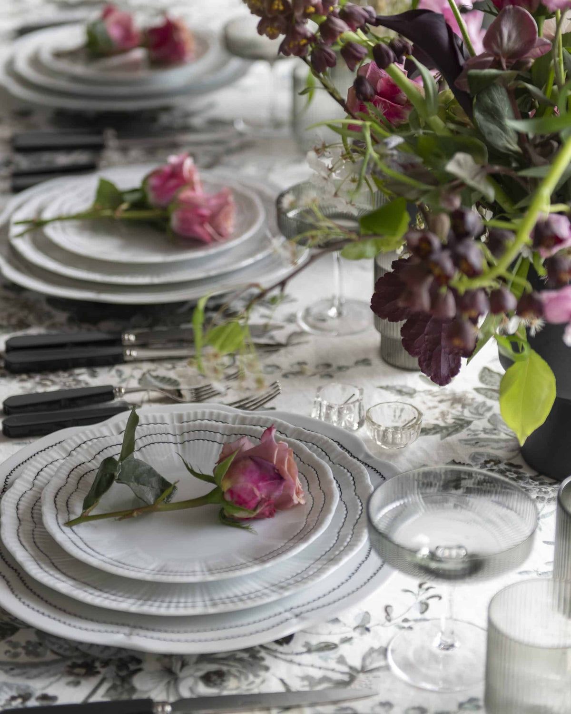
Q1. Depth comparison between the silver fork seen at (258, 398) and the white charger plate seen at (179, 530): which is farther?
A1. The silver fork.

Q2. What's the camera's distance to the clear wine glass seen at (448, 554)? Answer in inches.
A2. 32.9 in.

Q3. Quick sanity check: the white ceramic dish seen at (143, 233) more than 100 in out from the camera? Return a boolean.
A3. False

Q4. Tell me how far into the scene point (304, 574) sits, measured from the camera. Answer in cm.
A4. 86.3 cm.

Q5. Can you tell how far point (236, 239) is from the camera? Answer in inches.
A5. 50.0 in.

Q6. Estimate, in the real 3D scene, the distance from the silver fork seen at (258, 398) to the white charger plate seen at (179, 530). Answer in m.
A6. 0.200 m.

